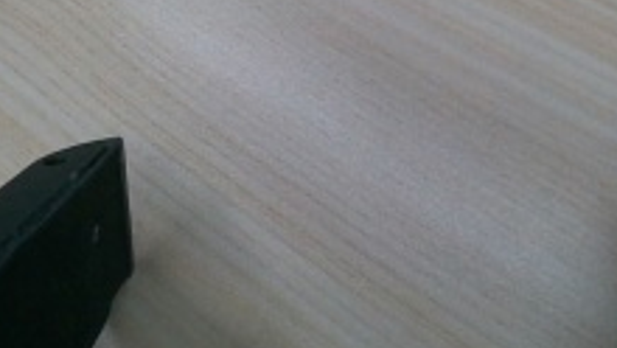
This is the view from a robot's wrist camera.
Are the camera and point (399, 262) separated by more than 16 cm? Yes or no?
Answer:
No
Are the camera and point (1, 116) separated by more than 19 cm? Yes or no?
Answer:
No
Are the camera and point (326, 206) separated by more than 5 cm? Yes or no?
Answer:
Yes
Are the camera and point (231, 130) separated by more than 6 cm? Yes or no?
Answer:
Yes
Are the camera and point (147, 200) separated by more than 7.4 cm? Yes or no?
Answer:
Yes
